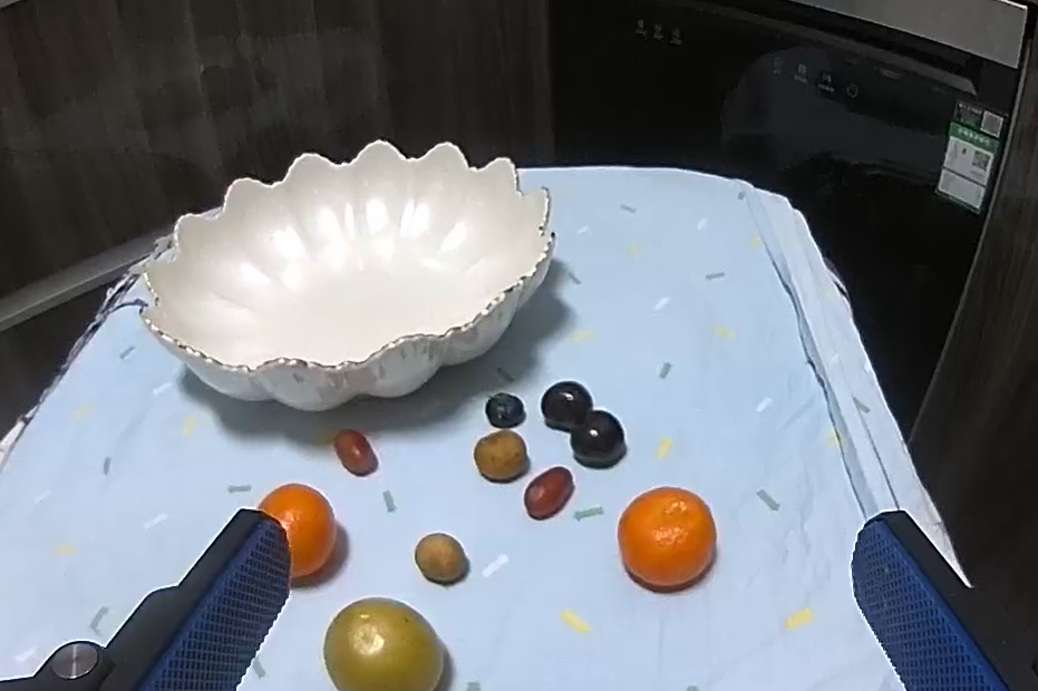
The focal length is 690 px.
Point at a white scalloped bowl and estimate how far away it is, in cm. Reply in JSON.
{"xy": [336, 283], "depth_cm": 49.8}
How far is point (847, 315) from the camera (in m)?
0.443
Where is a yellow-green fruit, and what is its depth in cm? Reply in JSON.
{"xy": [385, 655], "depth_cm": 22.9}
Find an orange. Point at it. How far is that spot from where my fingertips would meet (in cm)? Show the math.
Where the fingertips would meet: pixel (577, 501), depth ≈ 12.9 cm
Orange: pixel (663, 529), depth ≈ 28.4 cm
Forward = object depth − fingertip depth = 28.4 − 12.9 = 15.5 cm
Right of the fingertips ≈ 3.9 cm
Down from the fingertips ≈ 5.7 cm
Straight-line distance = √(forward² + right² + down²) = √(15.5² + 3.9² + 5.7²) = 17.0 cm
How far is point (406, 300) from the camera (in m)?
0.477
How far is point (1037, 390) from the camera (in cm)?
47.7
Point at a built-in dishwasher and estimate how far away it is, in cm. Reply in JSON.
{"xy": [855, 87], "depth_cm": 52.9}
